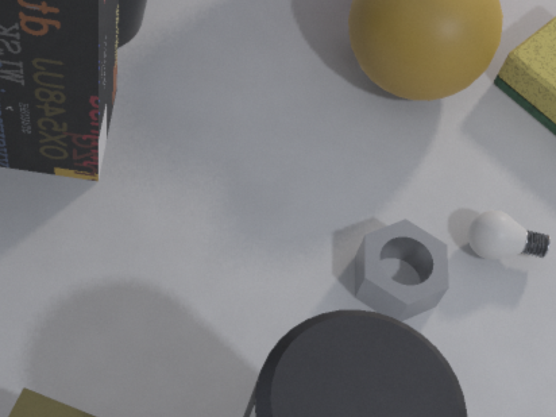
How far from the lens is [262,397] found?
29.1cm

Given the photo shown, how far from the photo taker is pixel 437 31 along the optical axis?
0.462 meters

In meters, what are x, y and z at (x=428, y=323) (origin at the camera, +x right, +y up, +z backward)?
(0.069, -0.053, -0.450)

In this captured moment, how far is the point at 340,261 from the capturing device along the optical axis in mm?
460

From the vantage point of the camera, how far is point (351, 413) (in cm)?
29.0

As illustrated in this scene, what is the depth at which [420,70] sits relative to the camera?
1.550ft

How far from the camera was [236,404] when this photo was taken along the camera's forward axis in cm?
41.4

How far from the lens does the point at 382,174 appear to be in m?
0.490

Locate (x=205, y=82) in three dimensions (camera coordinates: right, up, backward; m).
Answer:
(-0.037, 0.064, -0.502)

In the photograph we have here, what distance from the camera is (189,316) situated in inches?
17.02

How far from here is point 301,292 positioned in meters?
0.448

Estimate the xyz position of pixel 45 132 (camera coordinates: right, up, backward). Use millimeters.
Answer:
(-102, 33, -431)
